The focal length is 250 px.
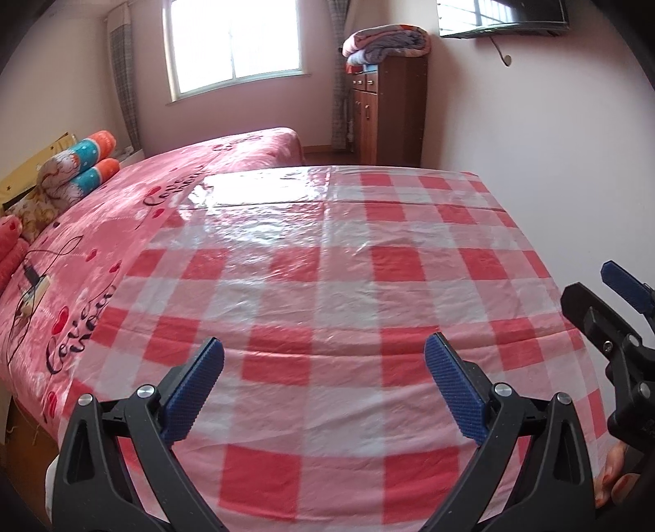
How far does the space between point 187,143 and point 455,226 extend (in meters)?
2.81

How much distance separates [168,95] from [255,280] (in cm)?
286.8

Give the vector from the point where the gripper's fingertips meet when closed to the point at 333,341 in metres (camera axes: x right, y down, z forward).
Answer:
(0.008, 0.028, 0.075)

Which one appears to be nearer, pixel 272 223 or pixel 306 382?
pixel 306 382

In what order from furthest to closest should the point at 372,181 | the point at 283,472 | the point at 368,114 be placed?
the point at 368,114, the point at 372,181, the point at 283,472

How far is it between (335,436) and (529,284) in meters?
0.28

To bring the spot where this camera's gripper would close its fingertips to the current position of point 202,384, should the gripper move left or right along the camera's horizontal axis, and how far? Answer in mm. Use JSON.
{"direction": "left", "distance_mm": 49}

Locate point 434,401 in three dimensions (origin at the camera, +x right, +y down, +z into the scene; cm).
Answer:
(8.4, 10.2, 15.8)

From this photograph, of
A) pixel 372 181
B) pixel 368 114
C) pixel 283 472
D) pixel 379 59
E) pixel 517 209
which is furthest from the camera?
pixel 368 114

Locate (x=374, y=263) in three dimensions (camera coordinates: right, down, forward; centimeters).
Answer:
(5.6, -0.4, 27.2)

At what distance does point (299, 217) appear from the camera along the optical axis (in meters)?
0.35

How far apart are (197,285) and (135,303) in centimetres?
9.0

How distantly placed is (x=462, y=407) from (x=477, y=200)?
41.0 cm

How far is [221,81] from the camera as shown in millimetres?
1899

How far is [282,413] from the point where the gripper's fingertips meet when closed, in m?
0.09

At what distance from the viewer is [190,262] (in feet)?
0.95

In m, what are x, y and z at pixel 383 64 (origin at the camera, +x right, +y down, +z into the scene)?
(0.330, -1.112, 1.017)

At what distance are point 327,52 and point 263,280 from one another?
8.203 ft

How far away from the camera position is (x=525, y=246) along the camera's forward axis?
282mm

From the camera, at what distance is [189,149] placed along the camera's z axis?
1333 mm

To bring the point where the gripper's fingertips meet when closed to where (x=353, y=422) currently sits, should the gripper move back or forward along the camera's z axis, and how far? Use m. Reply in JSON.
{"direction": "forward", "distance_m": 0.024}

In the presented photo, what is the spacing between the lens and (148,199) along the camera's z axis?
72.3cm

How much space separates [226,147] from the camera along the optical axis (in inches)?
45.18

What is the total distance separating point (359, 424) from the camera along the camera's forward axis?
15.3 centimetres

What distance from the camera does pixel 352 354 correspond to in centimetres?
19.6

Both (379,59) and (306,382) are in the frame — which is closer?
(306,382)

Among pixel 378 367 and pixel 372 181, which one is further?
pixel 372 181
